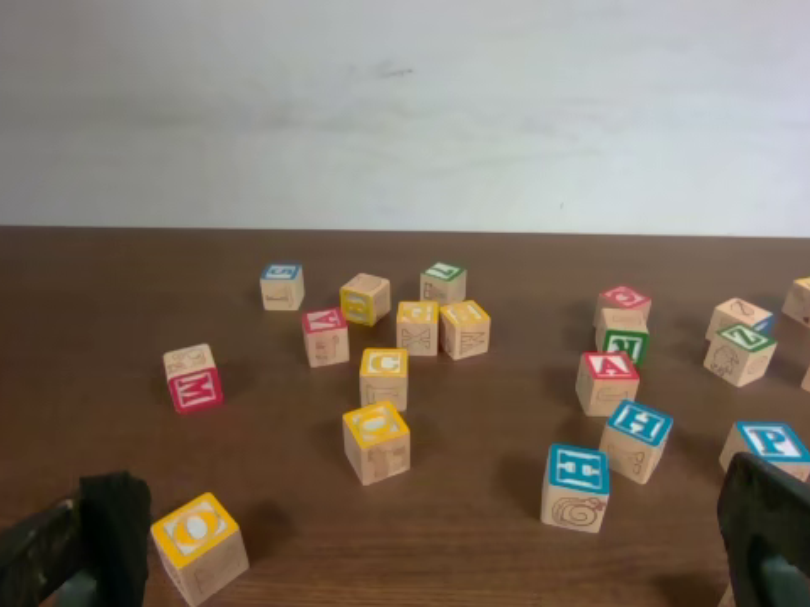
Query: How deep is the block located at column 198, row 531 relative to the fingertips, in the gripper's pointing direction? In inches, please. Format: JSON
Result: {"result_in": 4.2}
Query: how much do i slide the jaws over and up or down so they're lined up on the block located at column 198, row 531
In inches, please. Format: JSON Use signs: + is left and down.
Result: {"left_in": 3.9, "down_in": 5.1}
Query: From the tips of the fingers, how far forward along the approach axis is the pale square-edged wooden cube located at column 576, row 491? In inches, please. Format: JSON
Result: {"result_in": 5.2}
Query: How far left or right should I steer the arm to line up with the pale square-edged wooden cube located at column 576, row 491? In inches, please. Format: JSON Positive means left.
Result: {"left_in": -3.1}
